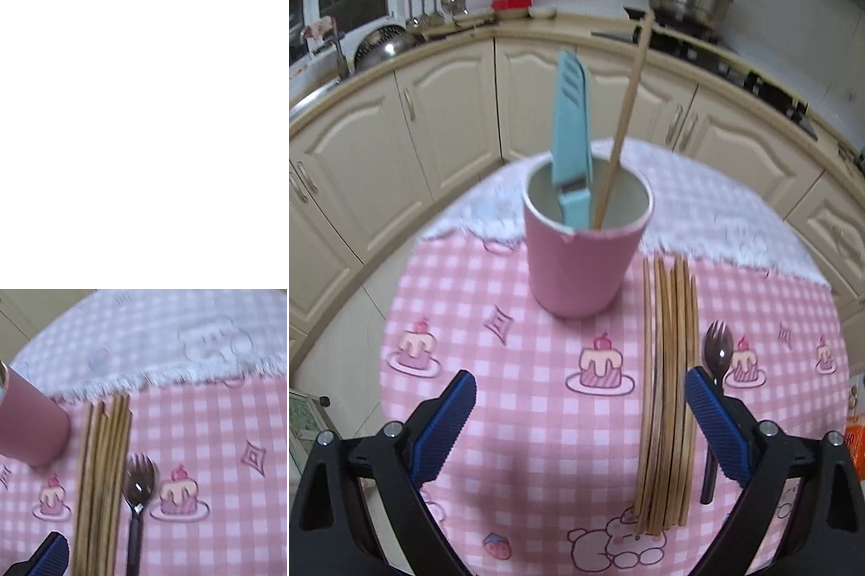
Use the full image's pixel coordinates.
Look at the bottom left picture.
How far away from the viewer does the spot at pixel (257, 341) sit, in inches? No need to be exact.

I'd say 11 inches.

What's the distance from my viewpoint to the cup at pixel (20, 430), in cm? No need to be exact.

Estimated at 25 centimeters.

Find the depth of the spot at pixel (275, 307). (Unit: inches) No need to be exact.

11 inches.

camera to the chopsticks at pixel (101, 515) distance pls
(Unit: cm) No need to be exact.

Looks like 27 centimeters.

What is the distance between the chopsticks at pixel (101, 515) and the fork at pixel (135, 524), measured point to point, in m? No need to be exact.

My estimate is 0.04 meters.

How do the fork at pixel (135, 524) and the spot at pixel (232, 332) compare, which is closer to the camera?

Going with the fork at pixel (135, 524).

